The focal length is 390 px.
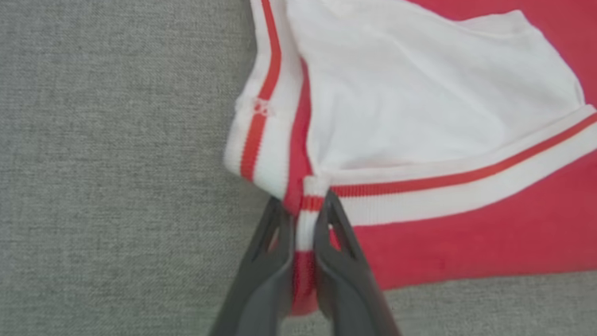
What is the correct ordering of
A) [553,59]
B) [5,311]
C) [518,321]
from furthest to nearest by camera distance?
1. [553,59]
2. [518,321]
3. [5,311]

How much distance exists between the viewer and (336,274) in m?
0.077

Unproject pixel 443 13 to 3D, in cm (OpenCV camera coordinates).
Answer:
(6.9, -7.3, 18.5)

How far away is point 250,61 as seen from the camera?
161 mm

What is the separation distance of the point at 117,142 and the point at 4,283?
6.0 centimetres

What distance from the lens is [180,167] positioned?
14.4cm

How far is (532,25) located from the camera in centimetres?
18.4

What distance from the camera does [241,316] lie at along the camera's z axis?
66mm

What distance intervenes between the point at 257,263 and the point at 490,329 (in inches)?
4.39

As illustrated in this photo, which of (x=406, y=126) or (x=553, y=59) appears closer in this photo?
(x=406, y=126)

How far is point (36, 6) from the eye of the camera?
0.156 meters

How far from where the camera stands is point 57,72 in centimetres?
14.8

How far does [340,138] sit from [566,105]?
0.108m

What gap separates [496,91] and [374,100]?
0.060m

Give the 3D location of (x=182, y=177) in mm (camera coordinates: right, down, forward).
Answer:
(-43, 3, 143)

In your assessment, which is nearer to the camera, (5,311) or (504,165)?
(5,311)

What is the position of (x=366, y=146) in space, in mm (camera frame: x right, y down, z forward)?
(25, -8, 141)

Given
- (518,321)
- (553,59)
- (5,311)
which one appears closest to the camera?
(5,311)

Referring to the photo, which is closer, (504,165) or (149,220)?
(149,220)

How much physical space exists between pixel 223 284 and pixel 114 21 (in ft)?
0.378

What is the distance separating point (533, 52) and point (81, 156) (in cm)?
19.4

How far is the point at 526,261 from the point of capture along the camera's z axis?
6.05 inches

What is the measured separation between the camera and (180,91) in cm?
15.2
